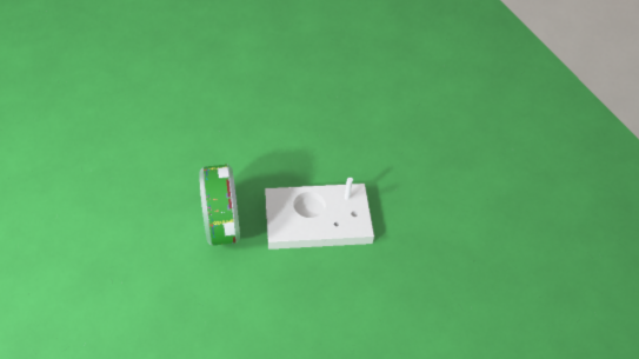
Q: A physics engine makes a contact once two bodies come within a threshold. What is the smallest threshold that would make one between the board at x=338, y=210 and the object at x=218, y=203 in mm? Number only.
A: 30
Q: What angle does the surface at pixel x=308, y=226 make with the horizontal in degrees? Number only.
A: 0
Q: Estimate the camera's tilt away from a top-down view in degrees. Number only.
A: 38
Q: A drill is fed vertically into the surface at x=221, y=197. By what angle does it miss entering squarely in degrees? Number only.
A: 25
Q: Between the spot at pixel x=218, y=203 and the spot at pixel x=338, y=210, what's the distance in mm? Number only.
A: 146
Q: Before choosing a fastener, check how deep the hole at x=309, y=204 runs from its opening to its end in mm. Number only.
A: 12
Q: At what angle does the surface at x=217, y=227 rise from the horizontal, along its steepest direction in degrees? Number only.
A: 69
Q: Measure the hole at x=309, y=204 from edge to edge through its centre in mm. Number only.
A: 36
